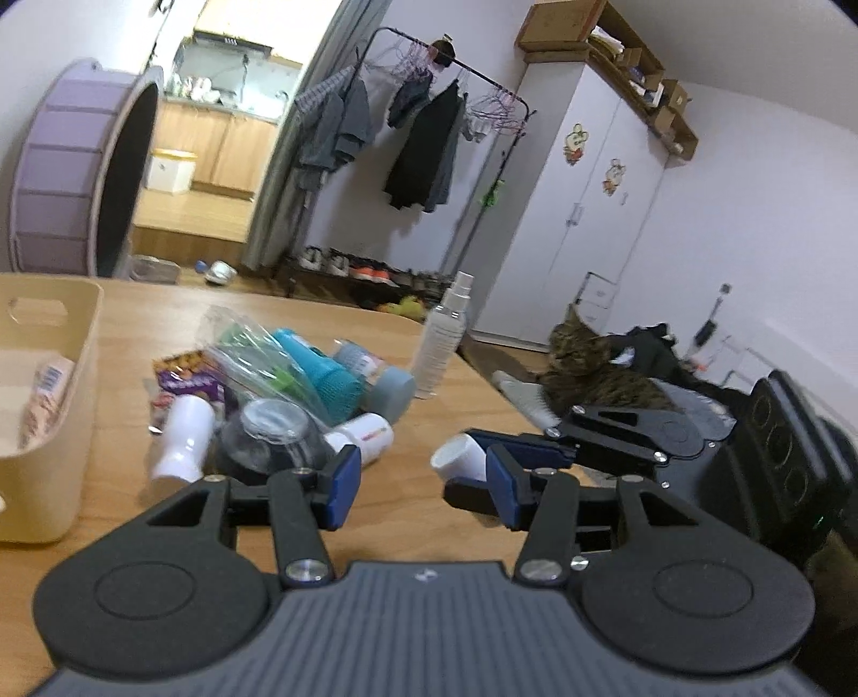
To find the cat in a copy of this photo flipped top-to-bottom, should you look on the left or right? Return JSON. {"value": "right"}
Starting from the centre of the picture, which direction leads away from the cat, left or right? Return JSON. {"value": "left"}
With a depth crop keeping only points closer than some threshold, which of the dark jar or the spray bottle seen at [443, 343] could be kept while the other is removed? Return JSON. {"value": "the dark jar"}
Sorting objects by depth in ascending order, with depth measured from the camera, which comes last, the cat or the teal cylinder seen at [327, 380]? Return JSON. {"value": "the cat"}
